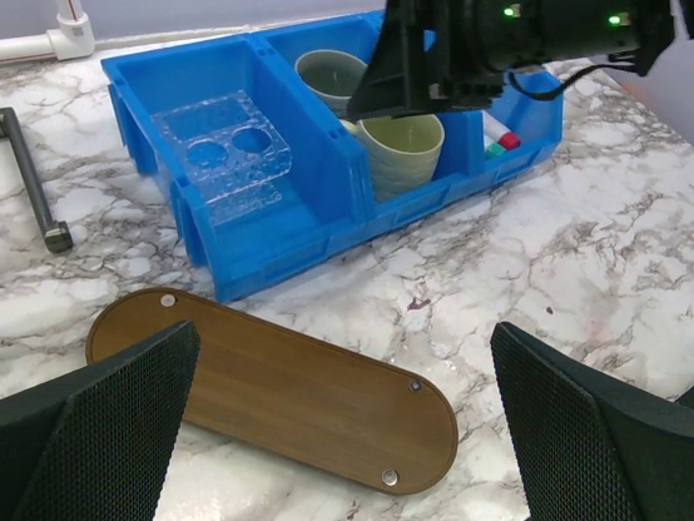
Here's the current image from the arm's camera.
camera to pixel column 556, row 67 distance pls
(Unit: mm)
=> 823
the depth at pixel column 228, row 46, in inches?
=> 20.1
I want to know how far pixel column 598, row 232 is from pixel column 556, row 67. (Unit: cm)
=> 37.0
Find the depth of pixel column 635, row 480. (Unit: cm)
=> 6.9
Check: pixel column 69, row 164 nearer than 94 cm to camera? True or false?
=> true
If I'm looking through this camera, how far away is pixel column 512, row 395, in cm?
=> 12.8
